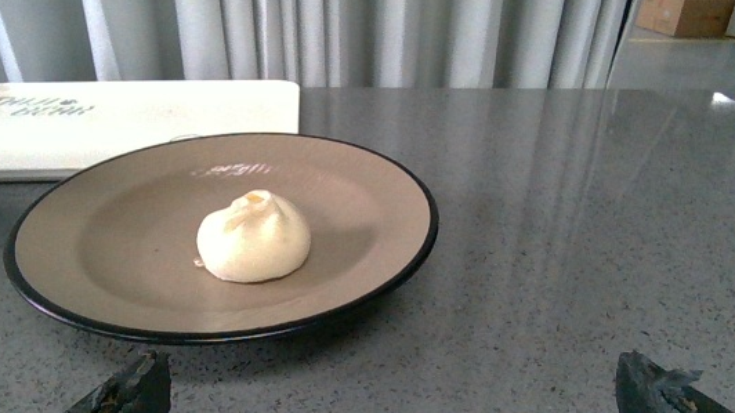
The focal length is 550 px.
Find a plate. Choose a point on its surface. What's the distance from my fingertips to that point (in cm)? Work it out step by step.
Where the fingertips would meet: at (379, 368), depth ≈ 10.0 cm
Plate: at (101, 254), depth ≈ 30.0 cm
Ahead = object depth - fingertip depth = 30.0 - 10.0 = 20.0 cm
Right of the fingertips ≈ -13.6 cm
Down from the fingertips ≈ -1.7 cm
Distance = √(ahead² + right² + down²) = √(20.0² + (-13.6)² + (-1.7)²) = 24.2 cm
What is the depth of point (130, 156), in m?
0.36
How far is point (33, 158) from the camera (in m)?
0.49
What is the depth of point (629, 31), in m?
0.70
